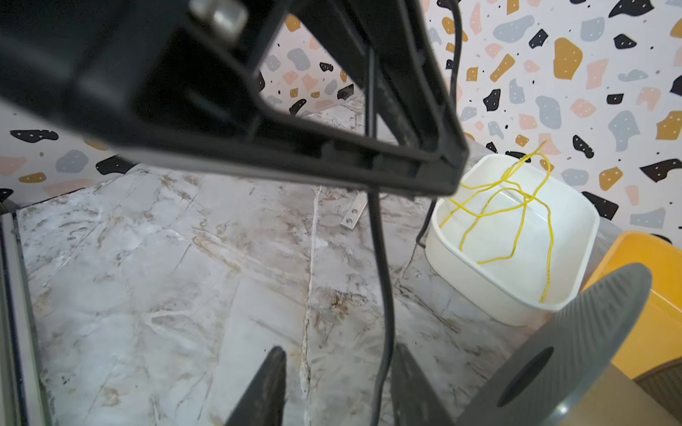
### Give me the range from the camera to the spot at <281, 407>. (Unit: millimeters) No need to be exact.
88

### Would the spot at <516, 259> be farther from the viewpoint than the spot at <198, 355>?
yes

### Need the closer of the spot at <498, 341> and the spot at <354, 380> to the camera.
spot at <354, 380>

